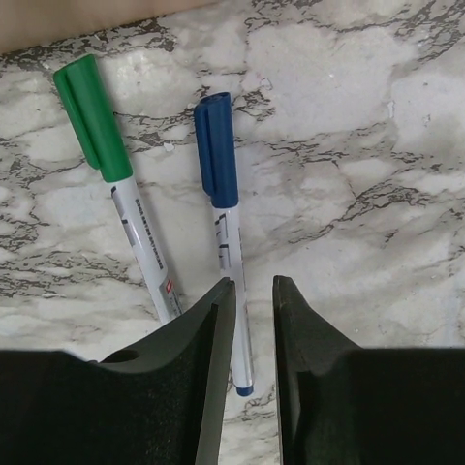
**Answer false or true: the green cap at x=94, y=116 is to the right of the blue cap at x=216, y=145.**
false

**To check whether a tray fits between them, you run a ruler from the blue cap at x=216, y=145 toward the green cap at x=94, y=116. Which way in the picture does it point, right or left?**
left

